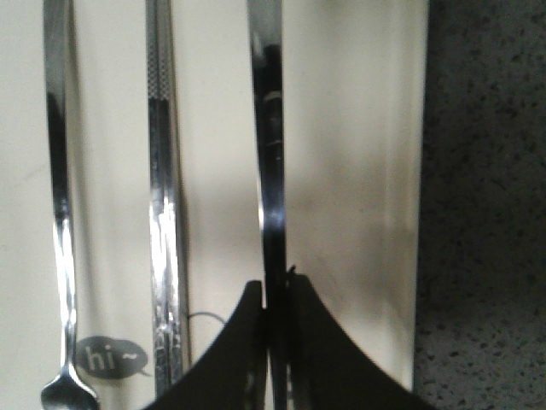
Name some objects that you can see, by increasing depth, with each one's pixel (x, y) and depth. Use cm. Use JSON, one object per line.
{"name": "metal spoon", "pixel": [264, 16], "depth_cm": 10.5}
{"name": "metal spoon", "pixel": [66, 391], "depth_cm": 15.7}

